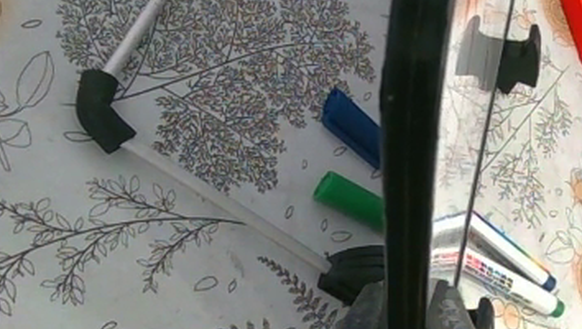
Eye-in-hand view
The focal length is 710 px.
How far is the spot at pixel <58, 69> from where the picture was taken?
Depth: 23.4 centimeters.
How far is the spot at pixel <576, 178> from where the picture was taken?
Depth: 37.3 centimeters.
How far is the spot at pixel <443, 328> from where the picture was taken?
Depth: 10.8 centimeters.
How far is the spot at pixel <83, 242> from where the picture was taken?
Depth: 21.9 centimeters.
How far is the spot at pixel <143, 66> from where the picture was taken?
Depth: 25.0 centimeters.
